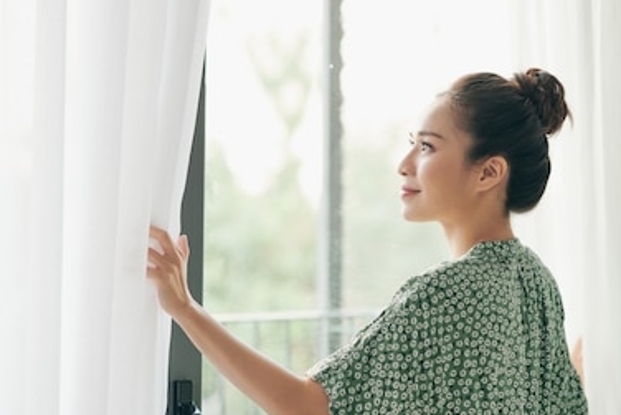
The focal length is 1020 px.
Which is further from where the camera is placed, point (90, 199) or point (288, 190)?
point (288, 190)

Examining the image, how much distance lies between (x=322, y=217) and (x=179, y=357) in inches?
24.6

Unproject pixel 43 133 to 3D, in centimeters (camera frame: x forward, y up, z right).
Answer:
(148, 11, -38)

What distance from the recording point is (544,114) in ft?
5.64

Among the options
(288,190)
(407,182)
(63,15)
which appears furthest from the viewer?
(288,190)

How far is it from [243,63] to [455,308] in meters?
0.75

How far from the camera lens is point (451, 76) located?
215cm

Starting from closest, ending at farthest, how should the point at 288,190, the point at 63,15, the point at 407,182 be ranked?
the point at 63,15 → the point at 407,182 → the point at 288,190

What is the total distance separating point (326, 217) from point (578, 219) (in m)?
0.57

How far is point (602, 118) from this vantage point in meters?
2.01

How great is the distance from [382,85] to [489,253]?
0.73 meters

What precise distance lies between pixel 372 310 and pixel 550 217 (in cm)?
51

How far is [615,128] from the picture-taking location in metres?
2.01

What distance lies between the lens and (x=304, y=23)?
2.18 m

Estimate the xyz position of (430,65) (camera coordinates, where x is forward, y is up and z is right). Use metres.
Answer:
(2.28, 0.32, 0.27)

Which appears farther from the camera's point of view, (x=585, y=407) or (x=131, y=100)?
(x=585, y=407)

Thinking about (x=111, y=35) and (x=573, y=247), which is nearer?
(x=111, y=35)

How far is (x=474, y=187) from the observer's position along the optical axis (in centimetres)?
169

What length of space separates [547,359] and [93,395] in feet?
2.54

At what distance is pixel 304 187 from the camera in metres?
2.21

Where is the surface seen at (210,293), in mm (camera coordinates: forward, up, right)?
(2058, -172, -199)

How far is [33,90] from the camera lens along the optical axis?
58.8 inches

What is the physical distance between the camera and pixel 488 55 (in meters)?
2.12
